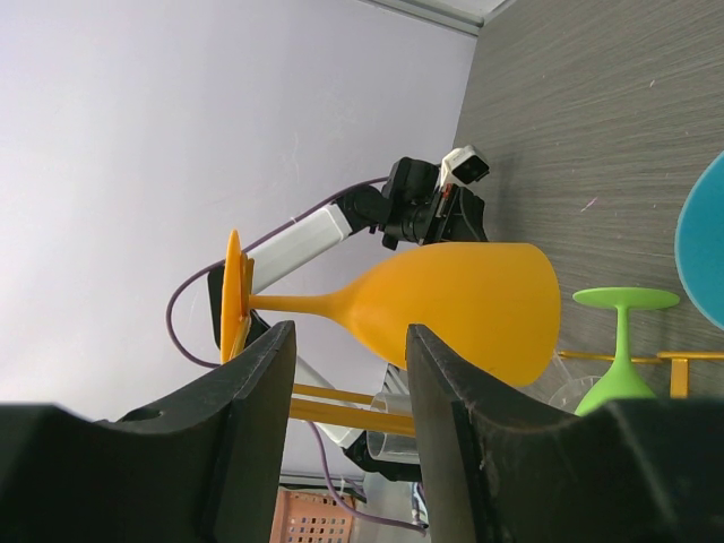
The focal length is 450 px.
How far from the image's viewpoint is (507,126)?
2.215 ft

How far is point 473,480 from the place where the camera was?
64mm

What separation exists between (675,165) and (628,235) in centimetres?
7.0

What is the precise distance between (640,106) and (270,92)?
630 mm

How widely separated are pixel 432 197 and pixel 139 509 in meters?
0.632

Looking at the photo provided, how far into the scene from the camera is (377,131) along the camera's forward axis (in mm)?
892

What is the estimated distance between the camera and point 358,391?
1.003m

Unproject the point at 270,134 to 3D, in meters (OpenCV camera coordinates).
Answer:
(-0.164, -0.275, 0.854)

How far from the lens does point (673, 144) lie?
0.384 m

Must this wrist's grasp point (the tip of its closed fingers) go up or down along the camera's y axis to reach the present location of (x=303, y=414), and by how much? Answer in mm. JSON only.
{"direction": "down", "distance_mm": 53}

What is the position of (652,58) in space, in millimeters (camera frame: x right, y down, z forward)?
(286, -211, 425)

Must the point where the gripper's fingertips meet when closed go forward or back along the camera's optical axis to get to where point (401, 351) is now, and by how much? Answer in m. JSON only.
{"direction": "forward", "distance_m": 0.076}

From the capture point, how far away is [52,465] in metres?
0.036

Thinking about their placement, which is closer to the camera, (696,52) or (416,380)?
(416,380)

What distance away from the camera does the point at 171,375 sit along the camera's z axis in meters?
0.903

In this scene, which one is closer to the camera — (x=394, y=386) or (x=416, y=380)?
(x=416, y=380)

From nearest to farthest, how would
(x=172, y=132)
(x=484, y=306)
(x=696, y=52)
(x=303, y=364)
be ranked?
(x=484, y=306)
(x=696, y=52)
(x=303, y=364)
(x=172, y=132)

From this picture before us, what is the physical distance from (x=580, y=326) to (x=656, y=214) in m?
0.128

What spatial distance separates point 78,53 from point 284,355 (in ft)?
2.934

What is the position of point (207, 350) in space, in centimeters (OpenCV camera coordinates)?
(-30.3, 15.0, 90.4)

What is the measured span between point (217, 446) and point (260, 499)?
0.116ft

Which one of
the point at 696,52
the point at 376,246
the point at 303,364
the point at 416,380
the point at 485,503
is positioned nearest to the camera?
the point at 485,503

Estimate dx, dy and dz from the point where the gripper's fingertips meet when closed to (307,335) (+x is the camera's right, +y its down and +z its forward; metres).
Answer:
(-0.102, 0.107, 0.801)

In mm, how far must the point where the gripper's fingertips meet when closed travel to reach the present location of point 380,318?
79

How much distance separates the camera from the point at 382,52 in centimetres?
86.6

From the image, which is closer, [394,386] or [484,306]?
[484,306]

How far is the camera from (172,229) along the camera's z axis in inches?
33.48
